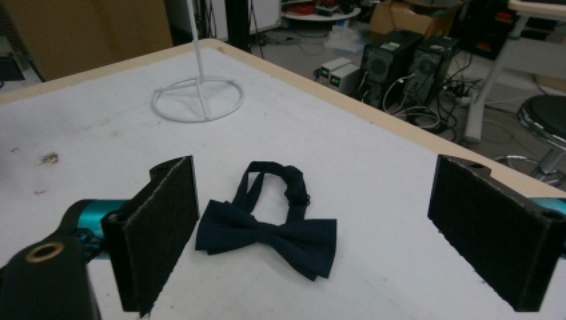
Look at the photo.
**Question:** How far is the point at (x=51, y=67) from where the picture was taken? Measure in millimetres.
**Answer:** About 1539 millimetres.

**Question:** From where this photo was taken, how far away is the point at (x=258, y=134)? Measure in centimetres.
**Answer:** About 38.1 centimetres.

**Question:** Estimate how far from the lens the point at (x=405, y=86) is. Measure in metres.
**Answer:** About 1.620 metres.

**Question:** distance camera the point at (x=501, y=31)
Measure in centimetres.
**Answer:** About 210.8 centimetres.

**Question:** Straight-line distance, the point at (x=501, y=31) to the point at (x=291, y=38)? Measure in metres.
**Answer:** About 1.629 metres.

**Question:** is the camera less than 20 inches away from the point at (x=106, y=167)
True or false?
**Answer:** True.

